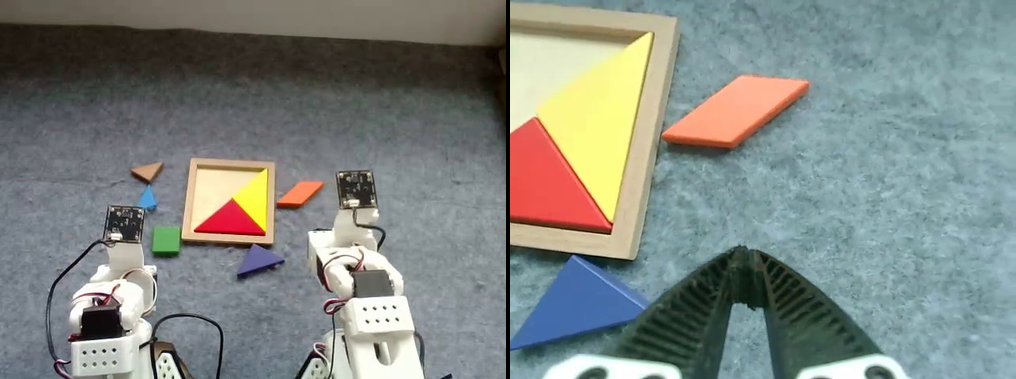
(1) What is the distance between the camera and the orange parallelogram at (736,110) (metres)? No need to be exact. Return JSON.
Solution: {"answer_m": 0.17}
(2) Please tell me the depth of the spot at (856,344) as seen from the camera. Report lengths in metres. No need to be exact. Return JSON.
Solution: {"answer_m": 0.08}
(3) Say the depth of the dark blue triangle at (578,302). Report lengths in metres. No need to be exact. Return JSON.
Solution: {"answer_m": 0.15}
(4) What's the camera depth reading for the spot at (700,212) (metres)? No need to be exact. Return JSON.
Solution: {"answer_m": 0.17}
